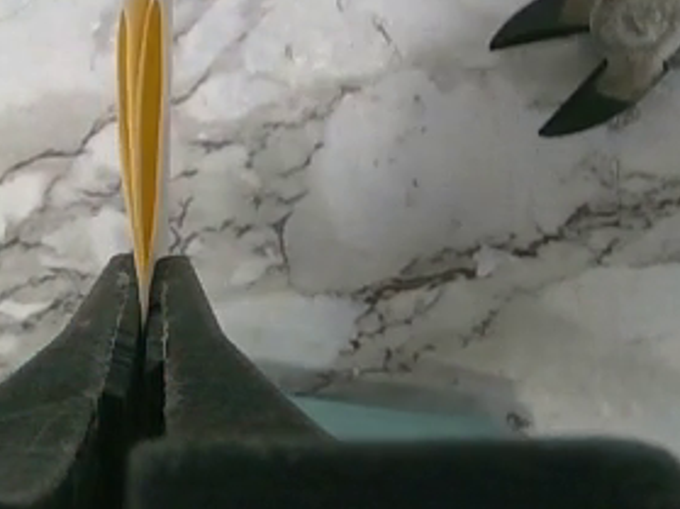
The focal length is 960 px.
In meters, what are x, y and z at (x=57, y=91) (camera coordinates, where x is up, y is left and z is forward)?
(0.048, 0.083, 0.270)

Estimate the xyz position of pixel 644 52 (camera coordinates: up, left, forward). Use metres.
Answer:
(0.039, -0.058, 0.190)

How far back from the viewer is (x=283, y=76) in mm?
240

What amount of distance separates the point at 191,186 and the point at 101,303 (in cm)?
14.0

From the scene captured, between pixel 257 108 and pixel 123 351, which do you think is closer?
pixel 123 351

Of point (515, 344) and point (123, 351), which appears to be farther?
point (515, 344)

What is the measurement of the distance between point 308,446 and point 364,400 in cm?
21.7

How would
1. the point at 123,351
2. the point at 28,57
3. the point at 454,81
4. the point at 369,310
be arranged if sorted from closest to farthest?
the point at 123,351, the point at 454,81, the point at 369,310, the point at 28,57

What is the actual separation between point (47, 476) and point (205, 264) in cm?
19.3

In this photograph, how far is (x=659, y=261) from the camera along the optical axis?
0.215 metres

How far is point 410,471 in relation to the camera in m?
0.034

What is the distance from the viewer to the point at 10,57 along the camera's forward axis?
0.275 meters

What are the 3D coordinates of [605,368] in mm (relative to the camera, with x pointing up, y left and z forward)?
(-24, -57, 224)

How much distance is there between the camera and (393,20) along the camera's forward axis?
22.6 centimetres

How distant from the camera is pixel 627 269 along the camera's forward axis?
0.713 ft

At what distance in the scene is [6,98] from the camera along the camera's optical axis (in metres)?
0.279

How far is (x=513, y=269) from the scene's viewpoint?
227mm

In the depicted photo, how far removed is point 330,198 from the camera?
0.793 ft

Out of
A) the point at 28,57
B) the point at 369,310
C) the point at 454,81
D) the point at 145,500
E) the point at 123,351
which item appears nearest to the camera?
the point at 145,500

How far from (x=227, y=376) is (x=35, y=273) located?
20.7 cm

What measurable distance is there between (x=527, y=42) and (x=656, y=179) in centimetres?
4.0

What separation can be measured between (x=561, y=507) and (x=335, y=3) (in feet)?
0.684

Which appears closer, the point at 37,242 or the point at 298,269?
the point at 298,269
